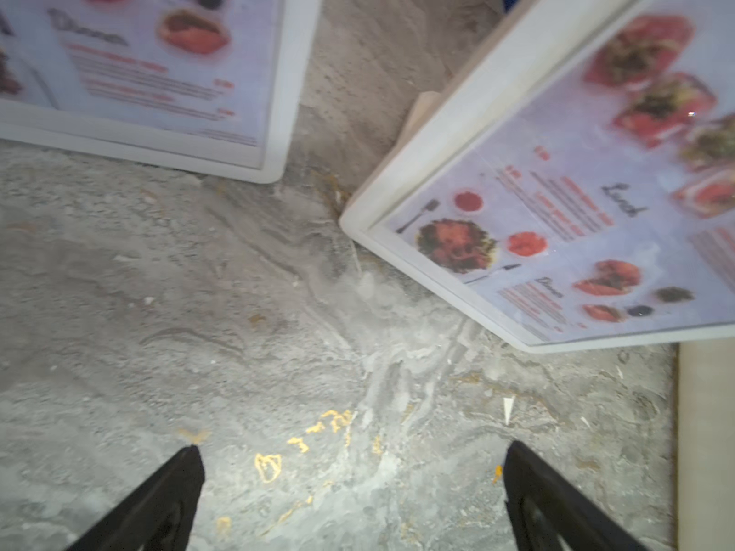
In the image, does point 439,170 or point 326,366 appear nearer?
point 439,170

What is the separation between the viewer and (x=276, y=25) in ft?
0.30

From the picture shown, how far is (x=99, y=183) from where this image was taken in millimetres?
137

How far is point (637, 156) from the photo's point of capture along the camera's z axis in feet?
0.33

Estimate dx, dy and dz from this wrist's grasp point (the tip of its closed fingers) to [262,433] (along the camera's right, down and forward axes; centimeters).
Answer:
(-5.2, 2.7, 6.7)

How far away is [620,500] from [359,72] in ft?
1.23

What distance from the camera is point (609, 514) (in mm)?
265

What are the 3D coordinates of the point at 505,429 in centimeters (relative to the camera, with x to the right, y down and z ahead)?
(9.8, 10.3, 22.4)

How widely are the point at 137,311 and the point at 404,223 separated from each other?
13.5 centimetres

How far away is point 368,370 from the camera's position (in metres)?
0.18

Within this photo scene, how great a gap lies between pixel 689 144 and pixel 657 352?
0.28 metres

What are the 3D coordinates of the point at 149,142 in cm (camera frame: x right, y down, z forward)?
(-9.6, -5.5, 13.1)

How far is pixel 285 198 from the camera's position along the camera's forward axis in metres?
0.17

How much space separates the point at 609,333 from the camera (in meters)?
0.18

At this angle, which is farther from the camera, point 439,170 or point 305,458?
point 305,458

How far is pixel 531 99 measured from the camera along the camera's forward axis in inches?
3.73

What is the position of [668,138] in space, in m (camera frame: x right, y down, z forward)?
(0.085, -0.037, 0.094)

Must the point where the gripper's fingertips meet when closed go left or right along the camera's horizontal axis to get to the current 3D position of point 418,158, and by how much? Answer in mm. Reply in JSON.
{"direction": "right", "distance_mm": 24}

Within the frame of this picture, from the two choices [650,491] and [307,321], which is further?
[650,491]

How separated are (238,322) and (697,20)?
7.10 inches

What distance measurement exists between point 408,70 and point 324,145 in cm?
7.6

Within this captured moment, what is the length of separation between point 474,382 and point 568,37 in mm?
184

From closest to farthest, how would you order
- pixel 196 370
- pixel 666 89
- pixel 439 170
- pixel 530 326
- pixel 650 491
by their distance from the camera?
pixel 666 89 → pixel 439 170 → pixel 196 370 → pixel 530 326 → pixel 650 491

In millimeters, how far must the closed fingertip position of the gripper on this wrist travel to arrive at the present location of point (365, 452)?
101

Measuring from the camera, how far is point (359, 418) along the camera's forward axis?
0.18 m

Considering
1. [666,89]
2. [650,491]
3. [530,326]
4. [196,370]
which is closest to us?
[666,89]

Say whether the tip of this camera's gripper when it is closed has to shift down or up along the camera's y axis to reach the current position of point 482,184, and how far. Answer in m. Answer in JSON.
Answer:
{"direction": "up", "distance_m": 0.086}
